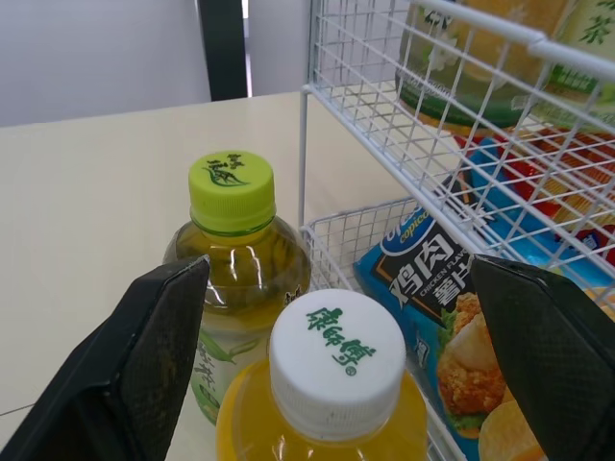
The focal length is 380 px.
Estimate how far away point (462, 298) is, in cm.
18.8
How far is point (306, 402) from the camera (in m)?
0.074
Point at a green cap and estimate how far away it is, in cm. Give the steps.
Pixel: (229, 181)
Edge pixels: (190, 194), (273, 189)
Apparent size = sqrt((273 - 190)**2 + (194 - 189)**2) = 83 px
Real size ~ 2.8 cm
Distance from the camera = focal length * real size / apparent size = 380 * 2.8 / 83 = 12.8 cm
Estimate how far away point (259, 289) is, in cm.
14.1
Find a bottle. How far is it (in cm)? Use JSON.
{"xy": [333, 396], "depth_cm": 7.2}
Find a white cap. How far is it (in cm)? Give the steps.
Pixel: (338, 348)
Edge pixels: (337, 289), (337, 440)
Apparent size = 440 - 289 = 151 px
Real size ~ 3.2 cm
Distance from the camera = focal length * real size / apparent size = 380 * 3.2 / 151 = 8.1 cm
